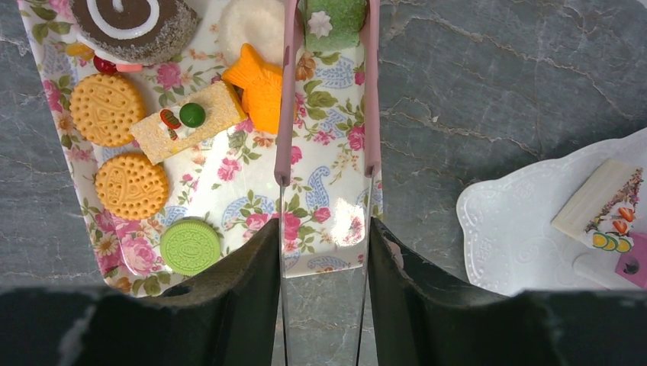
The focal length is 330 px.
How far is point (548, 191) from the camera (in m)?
0.280
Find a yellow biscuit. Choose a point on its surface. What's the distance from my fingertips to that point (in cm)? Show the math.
Where the fingertips would meet: pixel (324, 225), depth ≈ 14.9 cm
Yellow biscuit: pixel (106, 101), depth ≈ 21.0 cm
Forward = object depth - fingertip depth = 21.0 - 14.9 = 6.1 cm
Right of the fingertips ≈ -14.1 cm
Down from the fingertips ≈ -7.2 cm
Total distance = √(forward² + right² + down²) = √(6.1² + (-14.1)² + (-7.2)²) = 17.0 cm
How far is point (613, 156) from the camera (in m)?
0.272
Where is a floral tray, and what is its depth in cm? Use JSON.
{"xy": [221, 171], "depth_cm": 24.4}
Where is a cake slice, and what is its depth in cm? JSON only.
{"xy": [596, 216], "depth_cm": 25.9}
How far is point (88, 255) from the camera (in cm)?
25.1
